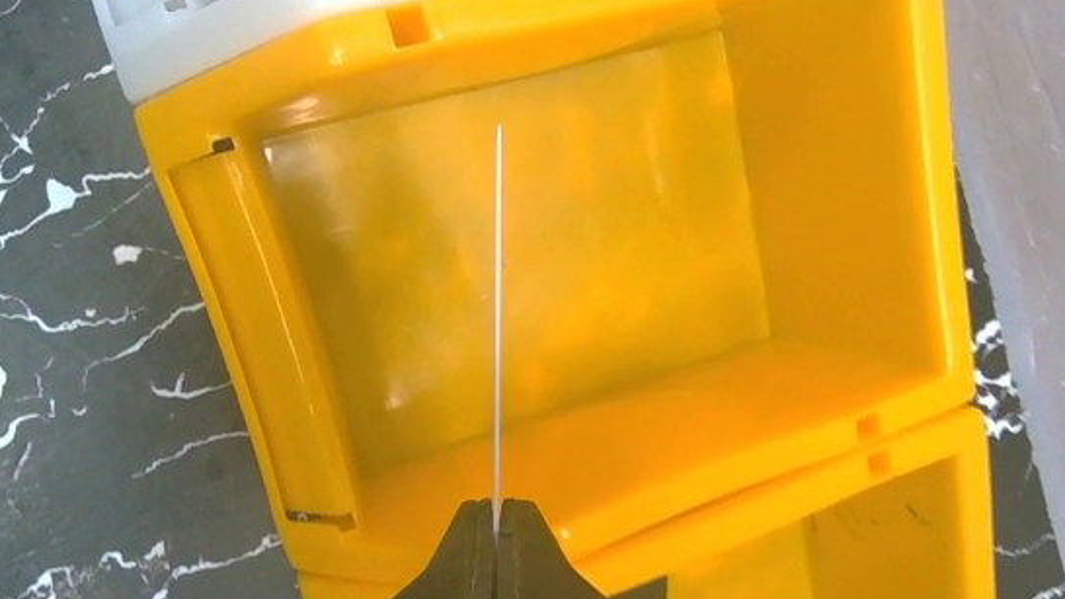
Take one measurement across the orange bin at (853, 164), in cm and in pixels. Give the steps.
Actual span: about 18.0 cm
Opposite edges: (223, 346), (953, 205)
Apparent span = sqrt((953 - 223)^2 + (346 - 205)^2) = 743 px
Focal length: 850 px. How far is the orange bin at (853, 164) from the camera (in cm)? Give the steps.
Depth = focal length * actual span / apparent span = 850 * 18.0 / 743 = 20.6 cm
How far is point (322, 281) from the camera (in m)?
0.237
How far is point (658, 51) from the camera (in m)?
0.252
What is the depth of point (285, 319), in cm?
19.6
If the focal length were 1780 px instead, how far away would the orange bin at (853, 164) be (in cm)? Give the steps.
Depth = focal length * actual span / apparent span = 1780 * 18.0 / 743 = 43.1 cm
